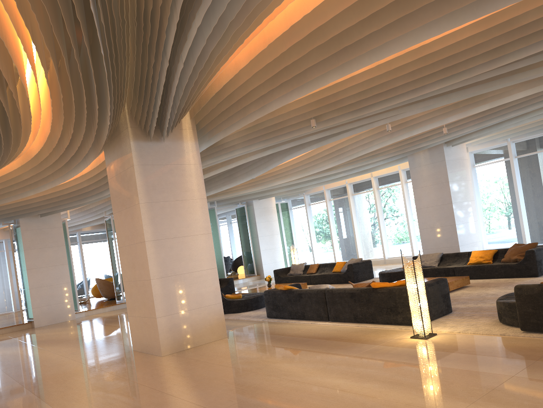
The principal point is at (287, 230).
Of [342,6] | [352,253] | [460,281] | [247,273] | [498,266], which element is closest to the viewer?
[342,6]

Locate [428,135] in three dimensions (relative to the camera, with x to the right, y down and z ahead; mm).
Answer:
(3664, -2500, 12270)

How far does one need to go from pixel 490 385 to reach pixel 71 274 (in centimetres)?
1524

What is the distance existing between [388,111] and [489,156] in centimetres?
811

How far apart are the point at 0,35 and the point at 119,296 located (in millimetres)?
14159

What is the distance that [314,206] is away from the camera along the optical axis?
21764 millimetres

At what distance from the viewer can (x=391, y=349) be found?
5.90 meters

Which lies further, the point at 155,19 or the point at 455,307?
the point at 455,307

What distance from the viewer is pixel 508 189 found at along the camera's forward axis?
14878mm

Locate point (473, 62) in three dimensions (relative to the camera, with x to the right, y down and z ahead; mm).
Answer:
(2641, -2398, 6695)

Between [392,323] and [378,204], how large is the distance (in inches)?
471

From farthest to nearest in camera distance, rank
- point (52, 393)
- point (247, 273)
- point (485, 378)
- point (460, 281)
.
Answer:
point (247, 273) → point (460, 281) → point (52, 393) → point (485, 378)

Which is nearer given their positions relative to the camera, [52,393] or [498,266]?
[52,393]

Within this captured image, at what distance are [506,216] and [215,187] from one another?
9.49 metres

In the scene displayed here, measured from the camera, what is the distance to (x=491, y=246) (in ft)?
50.8

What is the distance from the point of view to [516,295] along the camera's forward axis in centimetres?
567

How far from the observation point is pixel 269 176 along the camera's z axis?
627 inches

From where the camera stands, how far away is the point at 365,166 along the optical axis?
51.8 ft

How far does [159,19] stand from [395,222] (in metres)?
15.0

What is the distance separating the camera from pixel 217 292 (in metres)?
8.35

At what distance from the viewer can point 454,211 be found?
1348cm

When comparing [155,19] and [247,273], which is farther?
[247,273]

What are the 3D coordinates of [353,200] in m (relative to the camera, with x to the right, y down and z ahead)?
(2.80, -1.29, 19.87)
